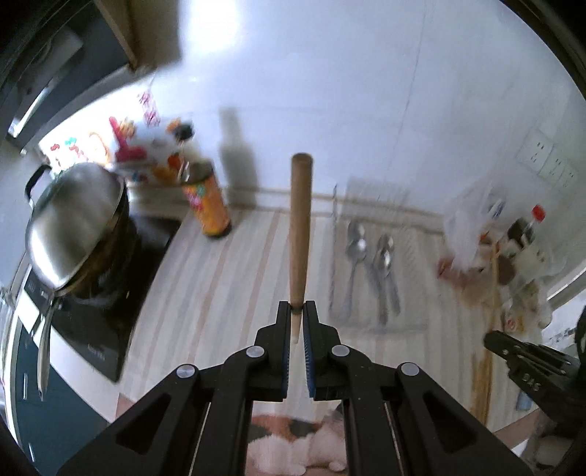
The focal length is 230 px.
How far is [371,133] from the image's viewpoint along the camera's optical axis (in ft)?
1.02

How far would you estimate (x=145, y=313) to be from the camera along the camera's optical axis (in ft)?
1.11

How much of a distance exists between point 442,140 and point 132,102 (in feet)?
1.84

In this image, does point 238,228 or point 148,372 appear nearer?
point 148,372

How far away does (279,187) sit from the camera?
1.460ft

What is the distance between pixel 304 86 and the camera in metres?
0.27

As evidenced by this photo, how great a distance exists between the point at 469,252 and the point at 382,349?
0.23 m

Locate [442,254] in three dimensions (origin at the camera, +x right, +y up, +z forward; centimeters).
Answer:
(32.2, -1.8, 41.6)

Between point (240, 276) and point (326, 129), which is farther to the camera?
point (240, 276)

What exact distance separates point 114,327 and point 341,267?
0.46 meters

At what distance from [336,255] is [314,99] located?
0.28 m

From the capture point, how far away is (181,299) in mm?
362

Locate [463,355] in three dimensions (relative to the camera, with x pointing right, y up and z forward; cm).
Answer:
(31.4, -20.4, 29.3)

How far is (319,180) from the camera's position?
0.42 meters

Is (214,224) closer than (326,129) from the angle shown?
No

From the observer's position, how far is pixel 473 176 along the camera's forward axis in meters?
0.32

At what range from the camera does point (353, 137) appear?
1.067ft
